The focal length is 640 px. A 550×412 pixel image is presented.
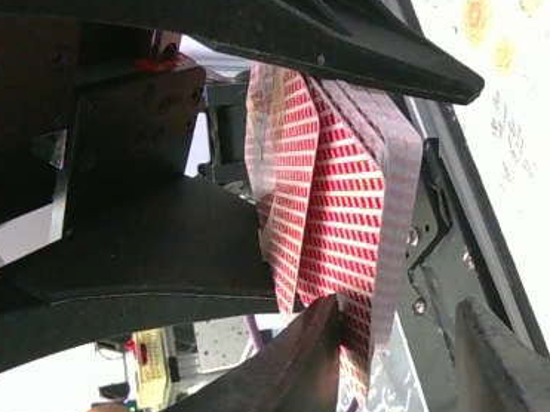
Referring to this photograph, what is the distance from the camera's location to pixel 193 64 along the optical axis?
0.654 feet

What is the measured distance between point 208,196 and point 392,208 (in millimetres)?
97

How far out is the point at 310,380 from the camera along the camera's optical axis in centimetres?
9.1

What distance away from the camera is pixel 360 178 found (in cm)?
12.8

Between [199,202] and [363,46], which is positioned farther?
[199,202]

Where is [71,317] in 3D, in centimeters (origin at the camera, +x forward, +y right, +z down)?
(16.4, -4.7, 2.7)

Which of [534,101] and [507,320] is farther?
[507,320]

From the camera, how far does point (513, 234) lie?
372 millimetres

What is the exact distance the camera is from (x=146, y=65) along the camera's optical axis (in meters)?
0.18

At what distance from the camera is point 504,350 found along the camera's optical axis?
0.10 m

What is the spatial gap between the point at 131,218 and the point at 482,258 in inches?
10.97

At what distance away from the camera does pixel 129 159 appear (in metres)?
0.19

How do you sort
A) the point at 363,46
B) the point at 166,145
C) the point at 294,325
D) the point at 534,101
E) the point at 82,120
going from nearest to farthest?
the point at 294,325 → the point at 363,46 → the point at 82,120 → the point at 166,145 → the point at 534,101

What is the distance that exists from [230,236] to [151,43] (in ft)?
0.19

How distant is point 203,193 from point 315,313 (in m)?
0.09

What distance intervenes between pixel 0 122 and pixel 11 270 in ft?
0.12

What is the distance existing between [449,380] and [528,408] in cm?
39.8

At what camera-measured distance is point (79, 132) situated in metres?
0.17

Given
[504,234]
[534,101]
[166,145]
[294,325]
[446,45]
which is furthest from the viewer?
[446,45]

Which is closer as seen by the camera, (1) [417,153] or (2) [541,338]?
(1) [417,153]

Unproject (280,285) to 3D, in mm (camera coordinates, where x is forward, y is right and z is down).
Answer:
(171, 2, 21)

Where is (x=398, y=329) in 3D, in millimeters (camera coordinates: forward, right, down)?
(521, 102, 103)

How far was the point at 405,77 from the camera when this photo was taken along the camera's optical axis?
14.4cm
